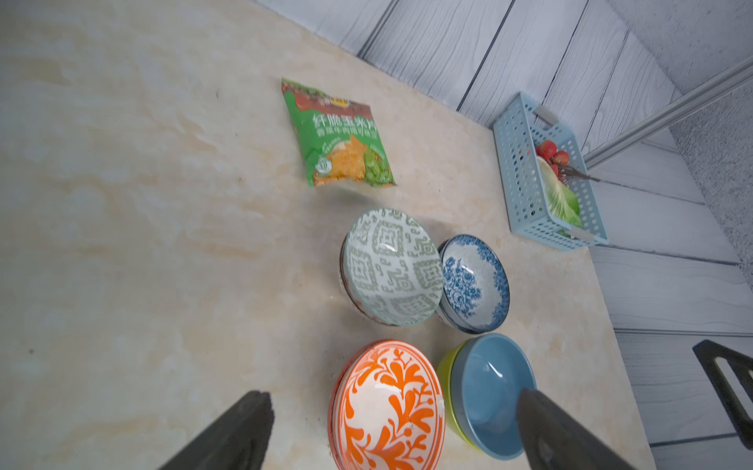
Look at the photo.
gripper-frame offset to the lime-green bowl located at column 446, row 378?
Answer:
6.8 cm right, 16.0 cm down, 12.9 cm forward
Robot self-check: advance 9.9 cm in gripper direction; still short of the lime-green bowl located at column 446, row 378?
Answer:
yes
